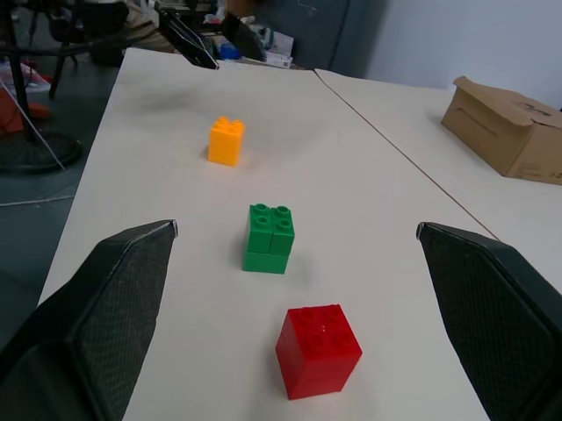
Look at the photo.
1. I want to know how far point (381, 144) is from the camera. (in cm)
48.2 cm.
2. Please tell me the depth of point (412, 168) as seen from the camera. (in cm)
43.3 cm.
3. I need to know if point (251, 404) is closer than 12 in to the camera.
Yes.
